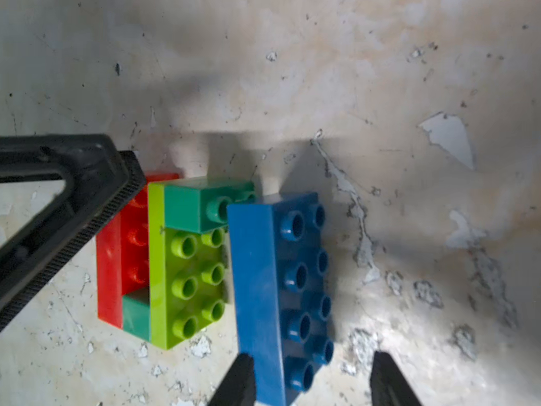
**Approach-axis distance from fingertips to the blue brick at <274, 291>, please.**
1.7 centimetres

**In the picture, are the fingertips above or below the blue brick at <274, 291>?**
below

